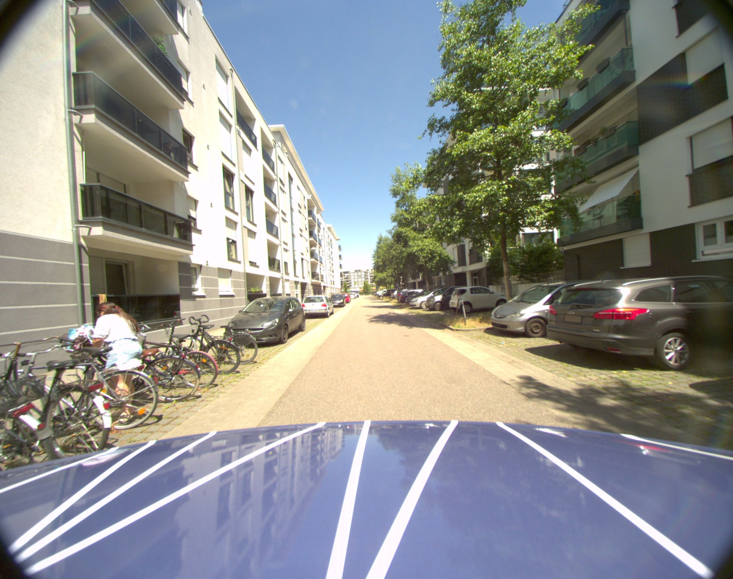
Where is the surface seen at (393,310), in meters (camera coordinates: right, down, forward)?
(2.12, 1.50, 21.33)

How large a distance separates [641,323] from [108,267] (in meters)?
14.3

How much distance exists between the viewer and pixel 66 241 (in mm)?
6224

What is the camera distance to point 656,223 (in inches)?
373

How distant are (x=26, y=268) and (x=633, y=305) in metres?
11.7

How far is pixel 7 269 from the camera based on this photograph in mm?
5172

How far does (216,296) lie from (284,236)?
1276 cm

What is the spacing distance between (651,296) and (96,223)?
11915 millimetres

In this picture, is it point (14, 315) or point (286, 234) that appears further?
point (286, 234)

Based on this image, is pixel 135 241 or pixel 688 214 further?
pixel 688 214

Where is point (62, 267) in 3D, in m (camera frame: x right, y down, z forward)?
(-7.24, -0.60, 6.11)

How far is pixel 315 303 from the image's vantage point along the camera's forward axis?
1546 centimetres

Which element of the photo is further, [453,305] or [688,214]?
[453,305]

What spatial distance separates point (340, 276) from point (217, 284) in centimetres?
6184

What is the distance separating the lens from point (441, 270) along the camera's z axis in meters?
21.9

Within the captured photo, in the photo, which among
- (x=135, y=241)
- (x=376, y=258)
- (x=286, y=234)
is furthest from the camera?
(x=376, y=258)

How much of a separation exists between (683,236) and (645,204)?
71.1 inches

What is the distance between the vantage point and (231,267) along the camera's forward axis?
45.4 ft

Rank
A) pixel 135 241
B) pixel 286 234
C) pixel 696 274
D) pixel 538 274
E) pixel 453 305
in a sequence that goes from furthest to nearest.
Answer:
pixel 286 234 → pixel 538 274 → pixel 453 305 → pixel 696 274 → pixel 135 241

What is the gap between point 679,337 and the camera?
408 centimetres

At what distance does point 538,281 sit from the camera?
16479 millimetres

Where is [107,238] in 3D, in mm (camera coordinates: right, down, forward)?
(-6758, -1397, 6686)

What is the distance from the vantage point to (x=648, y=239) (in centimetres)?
989
